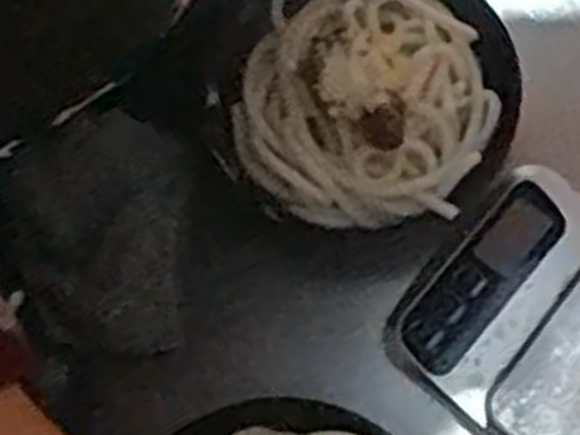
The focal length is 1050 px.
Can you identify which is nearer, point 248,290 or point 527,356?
point 527,356

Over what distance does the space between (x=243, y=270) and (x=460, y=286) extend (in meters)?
0.124

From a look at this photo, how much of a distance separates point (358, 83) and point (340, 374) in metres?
0.162

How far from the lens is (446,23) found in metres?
0.580

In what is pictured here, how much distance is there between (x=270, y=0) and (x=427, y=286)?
0.185 metres

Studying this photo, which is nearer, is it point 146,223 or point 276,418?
point 276,418

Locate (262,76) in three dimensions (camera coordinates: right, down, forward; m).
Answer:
(-0.015, -0.078, 0.584)

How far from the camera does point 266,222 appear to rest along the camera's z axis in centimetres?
61.0

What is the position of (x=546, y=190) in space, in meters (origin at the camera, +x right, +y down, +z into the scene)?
(0.143, -0.015, 0.579)

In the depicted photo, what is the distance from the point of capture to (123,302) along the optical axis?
59.1cm

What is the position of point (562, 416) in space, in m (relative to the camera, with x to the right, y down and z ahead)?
(0.136, 0.100, 0.521)

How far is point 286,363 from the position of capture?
59.0cm

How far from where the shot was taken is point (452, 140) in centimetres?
55.8

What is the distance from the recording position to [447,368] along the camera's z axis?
0.556 meters

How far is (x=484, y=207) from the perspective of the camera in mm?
601

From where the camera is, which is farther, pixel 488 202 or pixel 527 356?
pixel 488 202

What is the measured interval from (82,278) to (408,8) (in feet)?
0.770

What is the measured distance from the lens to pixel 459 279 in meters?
0.573

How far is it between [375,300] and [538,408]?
0.382ft

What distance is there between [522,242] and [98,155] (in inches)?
9.60

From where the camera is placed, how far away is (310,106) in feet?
1.878
